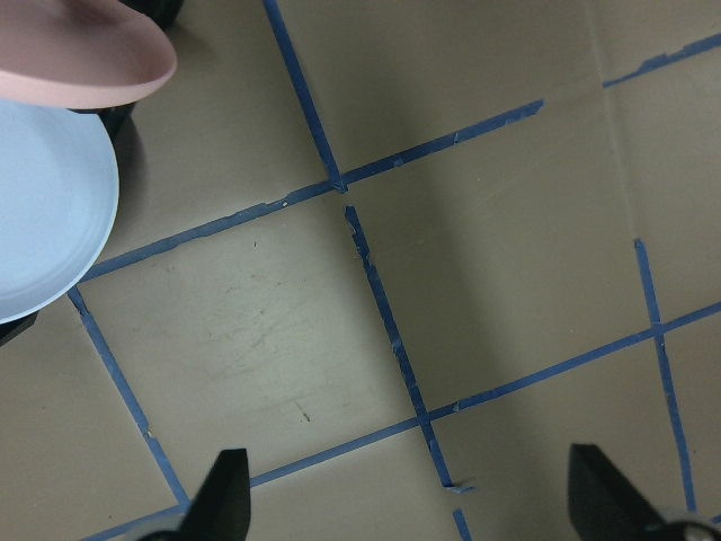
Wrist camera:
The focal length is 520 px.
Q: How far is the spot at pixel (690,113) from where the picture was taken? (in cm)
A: Approx. 45.4 cm
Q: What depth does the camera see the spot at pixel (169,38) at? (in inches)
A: Approx. 15.7 in
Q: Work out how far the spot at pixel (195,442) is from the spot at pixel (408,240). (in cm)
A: Approx. 27.1 cm
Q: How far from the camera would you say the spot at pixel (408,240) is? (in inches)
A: Approx. 18.0 in
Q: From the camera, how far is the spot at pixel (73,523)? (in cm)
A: Approx. 49.2 cm
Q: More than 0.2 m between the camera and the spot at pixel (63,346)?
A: Yes
